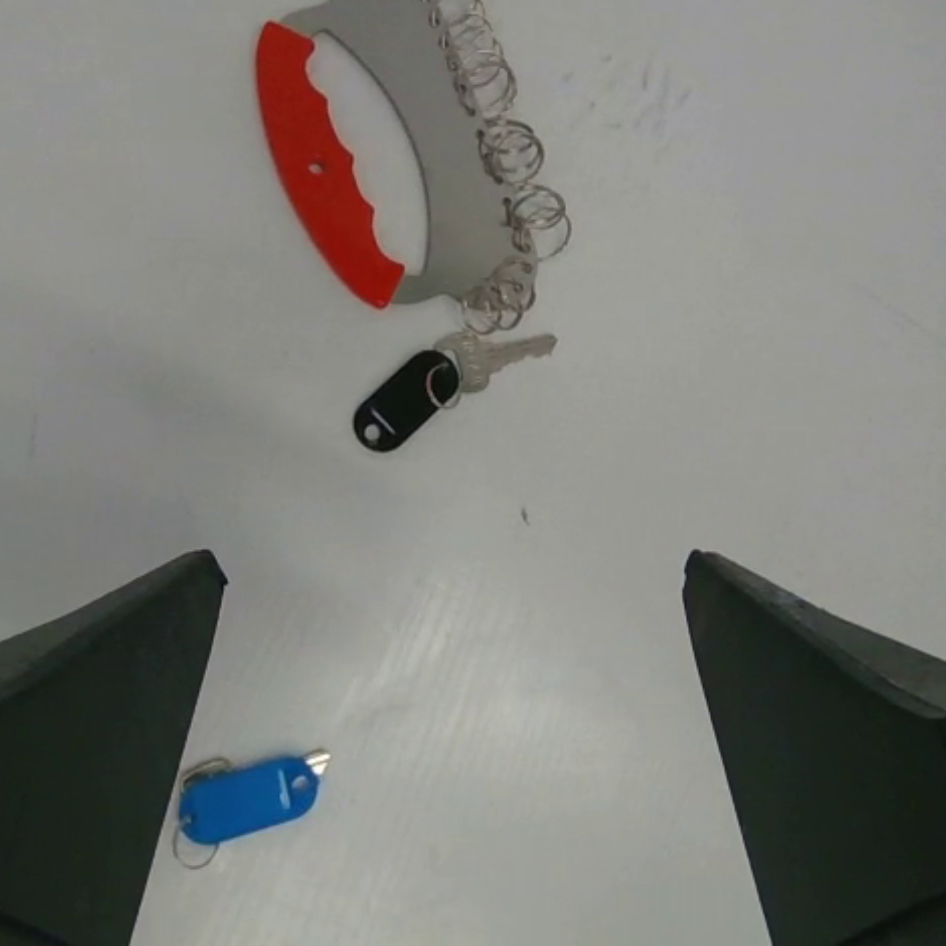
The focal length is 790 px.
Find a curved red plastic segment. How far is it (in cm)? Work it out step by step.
Location: (312, 160)
Edge pixels: (263, 27), (374, 305)
Size in the image = √((374 - 263)² + (305 - 27)²) = 299 px
Actual size ≈ 11.7 cm
Depth = focal length × actual size / size in the image = 790 × 11.7 / 299 = 30.9 cm
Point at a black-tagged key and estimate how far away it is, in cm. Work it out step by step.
Location: (419, 391)
Edge pixels: (361, 442), (454, 361)
Size in the image = √((454 - 361)² + (442 - 361)²) = 123 px
Actual size ≈ 4.9 cm
Depth = focal length × actual size / size in the image = 790 × 4.9 / 123 = 31.5 cm
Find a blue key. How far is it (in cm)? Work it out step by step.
Location: (226, 804)
Edge pixels: (251, 767), (259, 829)
Size in the image = √((259 - 251)² + (829 - 767)²) = 63 px
Actual size ≈ 2.2 cm
Depth = focal length × actual size / size in the image = 790 × 2.2 / 63 = 27.6 cm
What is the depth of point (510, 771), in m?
0.311
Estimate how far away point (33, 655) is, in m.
0.093
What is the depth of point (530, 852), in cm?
31.1
